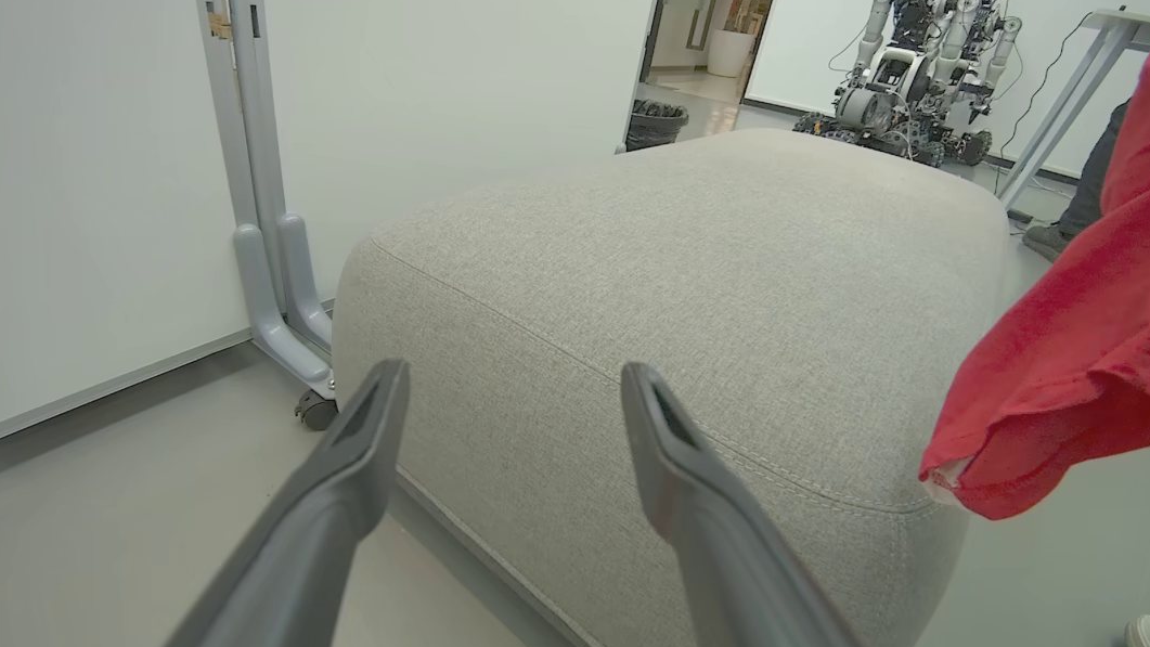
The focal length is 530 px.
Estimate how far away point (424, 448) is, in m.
0.487
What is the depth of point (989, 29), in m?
2.217
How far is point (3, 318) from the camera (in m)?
0.547
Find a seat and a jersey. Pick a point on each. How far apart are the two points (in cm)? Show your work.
Seat: pixel (694, 259), depth ≈ 44.9 cm
Jersey: pixel (1084, 346), depth ≈ 21.2 cm
Offset in the image plane ≈ 11.1 cm
Depth offset = 44.9 - 21.2 = 23.7 cm
Total distance = √(offset in the image plane² + depth offset²) = √(11.1² + 23.7²) = 26.2 cm
